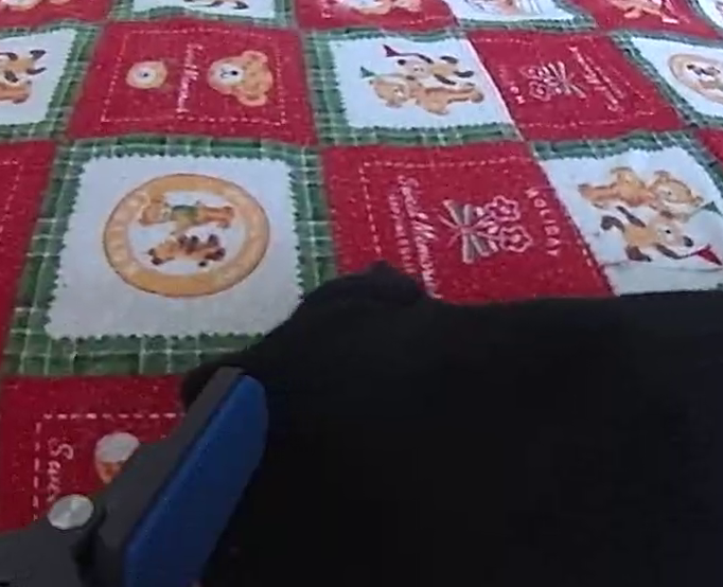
range to the black pants at (624, 430) (cm): 14.8
the spot at pixel (383, 495) depth (from camera) (cm): 13.9
true distance the spot at pixel (383, 495) to the bed at (93, 69) (cm): 20.8
